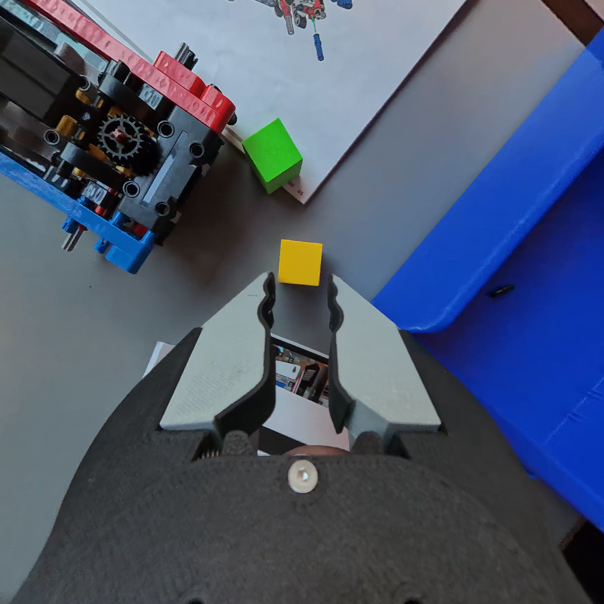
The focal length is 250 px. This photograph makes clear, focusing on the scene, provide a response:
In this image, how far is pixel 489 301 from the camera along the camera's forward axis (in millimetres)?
187

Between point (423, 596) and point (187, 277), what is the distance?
0.175m

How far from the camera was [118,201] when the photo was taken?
0.409 feet

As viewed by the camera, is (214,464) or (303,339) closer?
(214,464)

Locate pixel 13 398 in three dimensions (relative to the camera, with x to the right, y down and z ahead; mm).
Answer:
(-194, 65, 171)

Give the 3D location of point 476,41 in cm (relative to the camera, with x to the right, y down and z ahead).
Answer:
(11.6, -17.3, 16.8)

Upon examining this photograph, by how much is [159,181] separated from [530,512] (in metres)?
0.165

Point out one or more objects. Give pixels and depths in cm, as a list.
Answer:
- brick-built model (108, 140): 11.0 cm
- grey table (65, 327): 16.9 cm
- white instruction sheet (294, 81): 16.0 cm
- green cube (273, 155): 14.1 cm
- blue plastic bin (522, 261): 18.5 cm
- yellow cube (300, 262): 15.0 cm

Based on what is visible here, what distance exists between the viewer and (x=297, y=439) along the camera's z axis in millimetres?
188

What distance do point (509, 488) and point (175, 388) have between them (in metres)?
0.082

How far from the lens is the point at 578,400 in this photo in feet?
0.656

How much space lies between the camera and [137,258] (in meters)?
0.125

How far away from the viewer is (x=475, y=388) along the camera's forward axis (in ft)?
0.634

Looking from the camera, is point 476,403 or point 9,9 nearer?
point 476,403

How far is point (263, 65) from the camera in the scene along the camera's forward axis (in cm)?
15.8

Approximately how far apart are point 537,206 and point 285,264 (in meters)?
0.110

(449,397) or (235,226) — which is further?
(235,226)

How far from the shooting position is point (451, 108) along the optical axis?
172 millimetres
